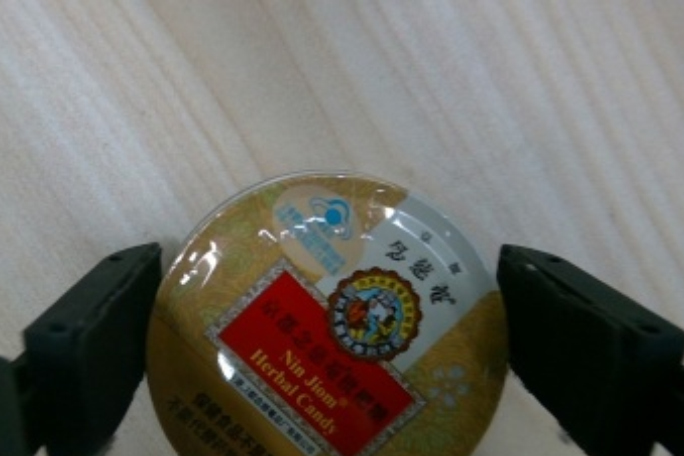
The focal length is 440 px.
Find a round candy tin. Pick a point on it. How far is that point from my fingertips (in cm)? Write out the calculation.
Where the fingertips would meet: at (324, 267), depth ≈ 11.2 cm
Round candy tin: at (327, 337), depth ≈ 8.0 cm
Forward = object depth - fingertip depth = 8.0 - 11.2 = -3.2 cm
Right of the fingertips ≈ -0.2 cm
Down from the fingertips ≈ 1.1 cm
Straight-line distance = √(forward² + right² + down²) = √((-3.2)² + (-0.2)² + 1.1²) = 3.4 cm
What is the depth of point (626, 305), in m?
0.065
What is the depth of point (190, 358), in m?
0.074
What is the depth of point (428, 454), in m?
0.086
